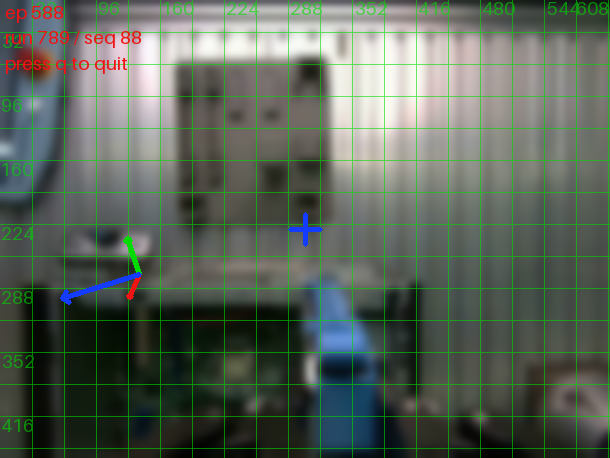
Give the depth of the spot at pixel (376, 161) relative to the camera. 51.3 centimetres
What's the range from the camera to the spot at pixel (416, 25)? 50.9 centimetres
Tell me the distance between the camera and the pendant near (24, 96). 46.4 centimetres
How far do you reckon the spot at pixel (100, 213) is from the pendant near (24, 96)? 16.7 centimetres
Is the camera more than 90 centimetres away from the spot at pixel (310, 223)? No
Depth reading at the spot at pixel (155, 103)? 50.3 centimetres
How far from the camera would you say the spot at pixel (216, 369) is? 49.4 centimetres
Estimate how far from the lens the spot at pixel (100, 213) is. 50.7 centimetres
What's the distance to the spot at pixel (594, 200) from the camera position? 52.3 centimetres
